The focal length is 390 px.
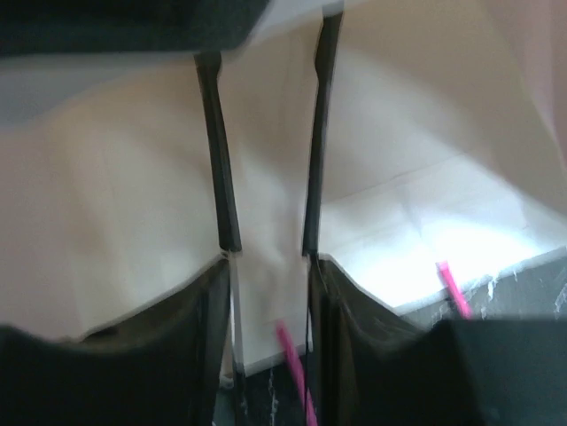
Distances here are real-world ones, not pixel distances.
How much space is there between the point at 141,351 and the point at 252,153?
135 mm

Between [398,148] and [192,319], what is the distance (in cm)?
12.9

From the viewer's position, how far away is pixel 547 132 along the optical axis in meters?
0.171

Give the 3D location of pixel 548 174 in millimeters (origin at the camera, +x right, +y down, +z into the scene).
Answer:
(118, -17, 168)

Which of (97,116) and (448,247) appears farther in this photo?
(97,116)

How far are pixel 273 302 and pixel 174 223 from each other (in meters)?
0.060

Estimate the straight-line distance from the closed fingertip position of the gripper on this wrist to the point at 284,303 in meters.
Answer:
0.031

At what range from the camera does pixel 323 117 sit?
180 millimetres

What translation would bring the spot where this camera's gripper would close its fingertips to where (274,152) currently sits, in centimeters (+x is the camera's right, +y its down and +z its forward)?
(0.1, -4.7, 3.2)

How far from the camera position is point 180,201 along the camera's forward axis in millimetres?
184

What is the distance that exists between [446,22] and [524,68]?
4.3 cm

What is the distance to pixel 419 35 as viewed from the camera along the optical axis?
0.184 m

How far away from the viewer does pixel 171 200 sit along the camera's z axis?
18.4cm

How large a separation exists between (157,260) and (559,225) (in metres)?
0.181

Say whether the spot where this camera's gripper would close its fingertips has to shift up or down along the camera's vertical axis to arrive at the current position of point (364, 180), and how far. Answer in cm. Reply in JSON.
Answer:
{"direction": "up", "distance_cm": 3.3}

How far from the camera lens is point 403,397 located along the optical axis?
0.156 ft

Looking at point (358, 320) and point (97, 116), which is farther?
point (97, 116)

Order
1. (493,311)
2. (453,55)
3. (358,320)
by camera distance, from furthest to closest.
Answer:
(453,55), (493,311), (358,320)

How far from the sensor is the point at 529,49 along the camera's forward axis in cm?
17.8

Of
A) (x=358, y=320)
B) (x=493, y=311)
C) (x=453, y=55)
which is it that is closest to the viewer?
(x=358, y=320)

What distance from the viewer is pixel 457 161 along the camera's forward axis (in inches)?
6.81

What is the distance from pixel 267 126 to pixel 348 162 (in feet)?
0.138

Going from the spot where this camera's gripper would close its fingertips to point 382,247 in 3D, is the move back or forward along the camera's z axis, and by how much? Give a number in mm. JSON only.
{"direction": "forward", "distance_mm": 20}

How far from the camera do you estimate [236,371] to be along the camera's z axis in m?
0.168

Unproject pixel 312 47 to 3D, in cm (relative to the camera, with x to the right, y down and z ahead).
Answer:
(1.4, -7.9, 18.4)

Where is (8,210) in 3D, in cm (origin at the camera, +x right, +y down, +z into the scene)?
(-13.7, -0.1, 19.2)
